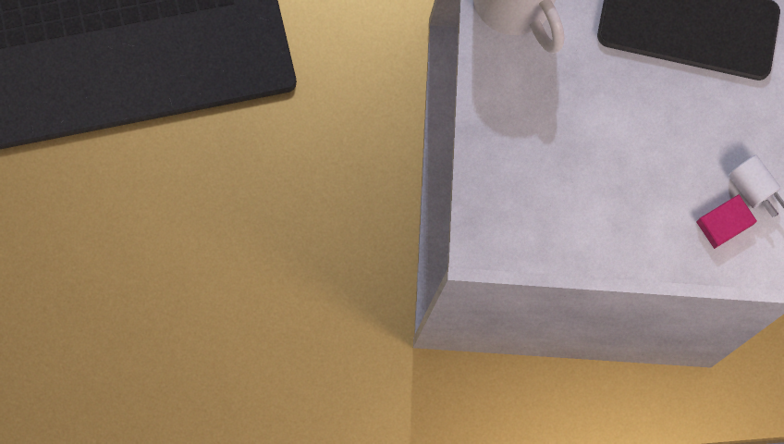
Input: Find the distance between the spot at [390, 154] and the phone at pixel [695, 32]. In feet, please. Digits only.
Output: 1.3
Input: From the camera, how far is the spot at [75, 100] in feet? Digits only.
Output: 6.4
Input: Depth reading at the mug at pixel [523, 19] in feet? Digits only.
Output: 5.5
Input: distance from camera to the charger at pixel [756, 184] in feet? Digits only.
Output: 5.4
Input: please estimate depth for the spot at [451, 424]
In feet, please. Digits only.
Output: 6.3
Input: how far away is the spot at [390, 154] from the camera in this shot
In feet, please. Digits only.
Output: 6.5
Input: Say the depth of the phone at pixel [695, 32]. In feet, please. Digits only.
Output: 5.6
